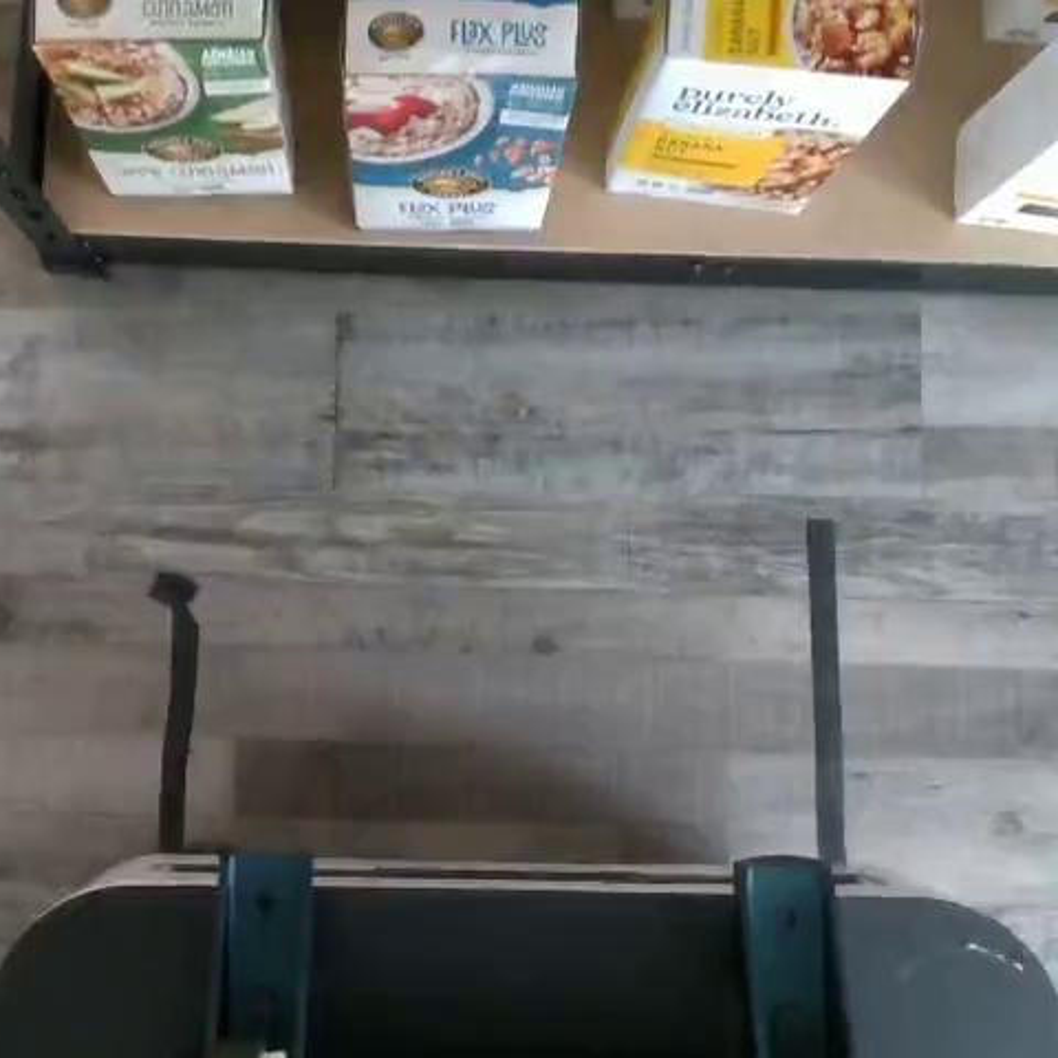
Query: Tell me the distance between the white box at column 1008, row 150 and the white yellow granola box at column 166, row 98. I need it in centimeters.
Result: Just about 52.1 cm.
